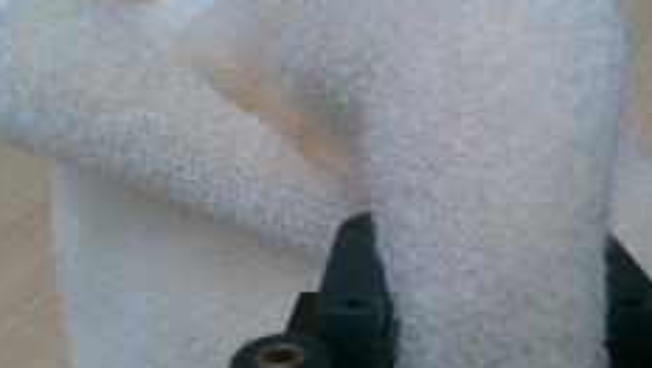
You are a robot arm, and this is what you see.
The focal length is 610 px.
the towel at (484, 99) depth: 9.1 centimetres
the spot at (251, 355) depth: 7.4 centimetres
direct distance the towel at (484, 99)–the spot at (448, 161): 1.1 centimetres
